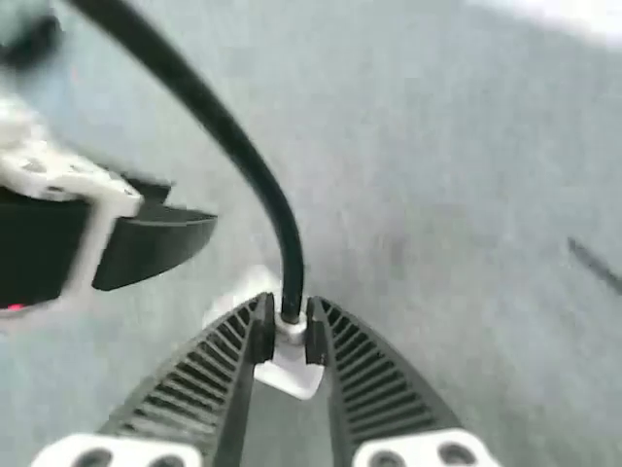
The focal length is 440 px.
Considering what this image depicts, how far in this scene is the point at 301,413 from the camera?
0.739 ft

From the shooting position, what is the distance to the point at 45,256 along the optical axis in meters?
0.109

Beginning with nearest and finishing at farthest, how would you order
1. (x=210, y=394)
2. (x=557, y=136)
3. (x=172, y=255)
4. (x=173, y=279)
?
(x=210, y=394) < (x=172, y=255) < (x=173, y=279) < (x=557, y=136)

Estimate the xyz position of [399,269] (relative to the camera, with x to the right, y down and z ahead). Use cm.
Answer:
(4.8, 2.2, 26.7)

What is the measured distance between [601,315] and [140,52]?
0.264 metres

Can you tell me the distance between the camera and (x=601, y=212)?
0.284m

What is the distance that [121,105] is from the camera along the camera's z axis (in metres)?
0.363

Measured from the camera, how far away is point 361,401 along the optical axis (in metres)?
0.090

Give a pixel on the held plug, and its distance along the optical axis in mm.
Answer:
[284, 368], 142 mm

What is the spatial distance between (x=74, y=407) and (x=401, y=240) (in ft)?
0.682

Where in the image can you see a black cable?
(244, 165)

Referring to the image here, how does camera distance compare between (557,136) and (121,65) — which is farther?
(121,65)

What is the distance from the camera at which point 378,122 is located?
0.341 meters

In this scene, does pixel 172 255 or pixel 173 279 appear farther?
pixel 173 279

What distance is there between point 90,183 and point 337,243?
183 millimetres

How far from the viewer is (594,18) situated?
39.7cm

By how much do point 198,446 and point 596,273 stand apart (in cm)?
25.9

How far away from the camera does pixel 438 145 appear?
0.325 m

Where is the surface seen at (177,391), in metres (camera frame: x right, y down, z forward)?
(-0.029, 0.032, 0.088)
